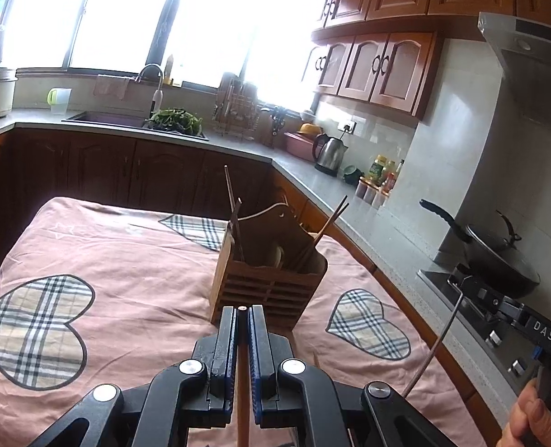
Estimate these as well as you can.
Q: Of the two, point (x=200, y=352) and point (x=432, y=296), which is closest to the camera?
A: point (x=200, y=352)
Q: depth check: point (x=145, y=182) vs point (x=279, y=133), which is farther
A: point (x=279, y=133)
Q: Judging from the image, how far is point (x=136, y=125) from point (x=49, y=53), in feet? Digits only.
A: 3.6
Q: Next, the distance between point (x=279, y=133) and point (x=200, y=352). (in feet) Digits only.
A: 6.2
Q: Please verify whether the lens is less than 8 feet from point (x=210, y=172).
A: Yes
Q: Depth estimate for point (x=49, y=53), please. (in feet) Digits only.
A: 4.1
Q: Depth estimate for point (x=136, y=125), please. (in feet) Digits only.
A: 4.5
